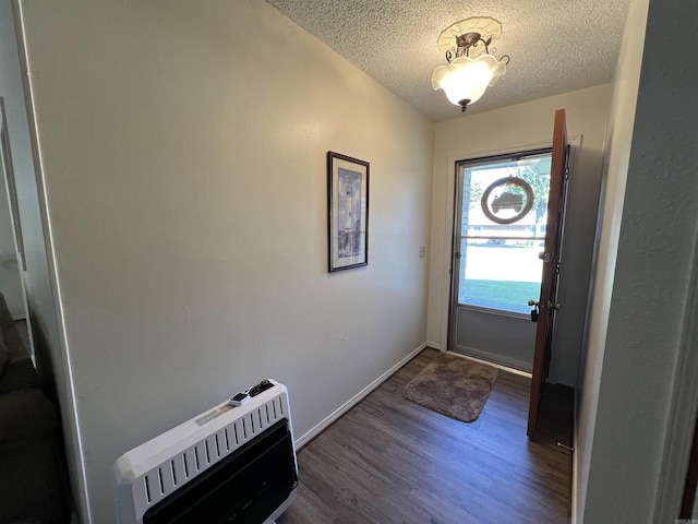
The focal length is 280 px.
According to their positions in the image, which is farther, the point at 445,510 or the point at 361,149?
the point at 361,149

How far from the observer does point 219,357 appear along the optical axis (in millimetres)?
1290

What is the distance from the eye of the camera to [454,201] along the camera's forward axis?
2818mm

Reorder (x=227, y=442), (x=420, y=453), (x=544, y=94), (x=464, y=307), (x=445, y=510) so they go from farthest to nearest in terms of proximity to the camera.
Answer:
(x=464, y=307) → (x=544, y=94) → (x=420, y=453) → (x=445, y=510) → (x=227, y=442)

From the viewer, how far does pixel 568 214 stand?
7.52 ft

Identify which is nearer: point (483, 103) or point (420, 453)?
point (420, 453)

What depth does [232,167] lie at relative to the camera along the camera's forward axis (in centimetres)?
127

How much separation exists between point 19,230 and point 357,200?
1949 mm

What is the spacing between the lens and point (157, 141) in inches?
40.7

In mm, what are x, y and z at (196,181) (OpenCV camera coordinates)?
(-631, -332, 1148)

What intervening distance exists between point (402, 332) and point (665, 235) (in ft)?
7.19

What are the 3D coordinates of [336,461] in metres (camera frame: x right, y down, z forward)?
(-0.07, 1.16, 1.62)

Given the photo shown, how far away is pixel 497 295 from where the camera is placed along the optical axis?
2.75 m

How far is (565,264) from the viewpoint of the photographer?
7.64 ft

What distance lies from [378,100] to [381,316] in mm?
1690

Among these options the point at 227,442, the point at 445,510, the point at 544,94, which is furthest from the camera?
the point at 544,94

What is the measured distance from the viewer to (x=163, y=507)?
2.81 feet

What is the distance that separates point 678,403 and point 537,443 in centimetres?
147

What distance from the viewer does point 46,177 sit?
82 cm

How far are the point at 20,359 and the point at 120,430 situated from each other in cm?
100

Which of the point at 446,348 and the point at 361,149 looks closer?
the point at 361,149

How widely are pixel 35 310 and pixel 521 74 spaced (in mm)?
3307

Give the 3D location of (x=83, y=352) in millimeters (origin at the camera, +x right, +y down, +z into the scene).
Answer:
(-883, 299, 922)
